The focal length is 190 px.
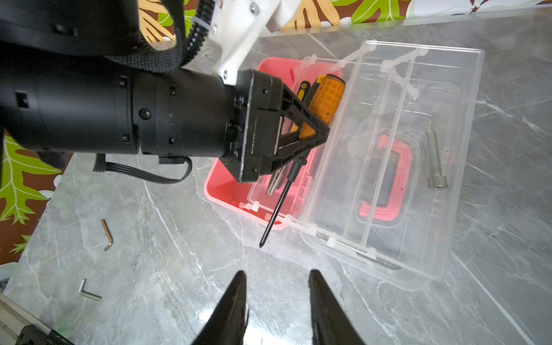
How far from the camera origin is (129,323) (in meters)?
0.36

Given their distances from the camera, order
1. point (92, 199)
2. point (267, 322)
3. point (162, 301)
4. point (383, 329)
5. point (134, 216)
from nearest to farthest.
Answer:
point (383, 329), point (267, 322), point (162, 301), point (134, 216), point (92, 199)

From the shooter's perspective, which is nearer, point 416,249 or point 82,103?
point 82,103

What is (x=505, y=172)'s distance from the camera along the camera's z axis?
0.28 meters

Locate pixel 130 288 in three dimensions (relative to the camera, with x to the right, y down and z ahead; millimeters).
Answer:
(-284, 214, 379)

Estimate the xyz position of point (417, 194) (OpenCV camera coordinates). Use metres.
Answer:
(0.216, 0.033, 0.297)

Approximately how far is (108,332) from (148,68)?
487 mm

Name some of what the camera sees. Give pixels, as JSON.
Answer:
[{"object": "clear lid", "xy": [466, 119]}]

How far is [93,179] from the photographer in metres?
0.50

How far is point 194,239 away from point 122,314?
0.19m

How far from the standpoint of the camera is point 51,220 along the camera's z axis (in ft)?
1.63

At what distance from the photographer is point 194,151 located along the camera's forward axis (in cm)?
13.4

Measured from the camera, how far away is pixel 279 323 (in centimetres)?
29.4

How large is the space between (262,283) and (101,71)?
1.038 ft

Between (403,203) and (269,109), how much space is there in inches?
10.92

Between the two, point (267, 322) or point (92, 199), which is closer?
point (267, 322)

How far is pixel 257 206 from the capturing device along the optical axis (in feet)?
0.86

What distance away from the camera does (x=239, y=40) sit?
0.13 m
